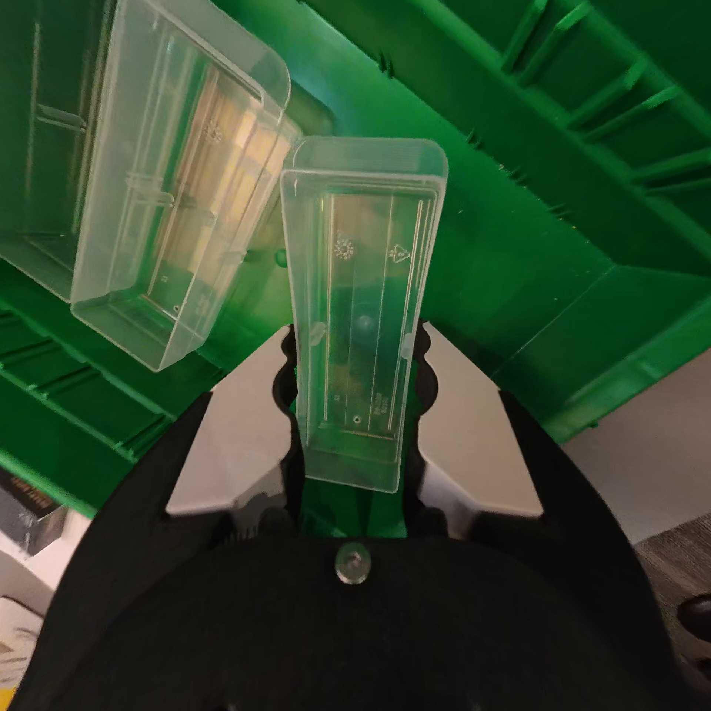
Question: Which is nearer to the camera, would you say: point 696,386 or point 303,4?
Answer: Point 303,4

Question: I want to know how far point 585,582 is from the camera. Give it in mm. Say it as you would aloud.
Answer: Fifty millimetres

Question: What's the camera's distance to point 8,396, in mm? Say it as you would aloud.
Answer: One hundred thirty-one millimetres

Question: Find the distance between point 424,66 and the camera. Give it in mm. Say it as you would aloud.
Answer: One hundred four millimetres

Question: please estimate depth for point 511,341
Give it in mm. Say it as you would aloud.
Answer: One hundred fifty-eight millimetres

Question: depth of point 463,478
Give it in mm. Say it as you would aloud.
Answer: Sixty-six millimetres

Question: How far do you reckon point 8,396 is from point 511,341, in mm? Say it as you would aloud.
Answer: Two hundred thirty-eight millimetres

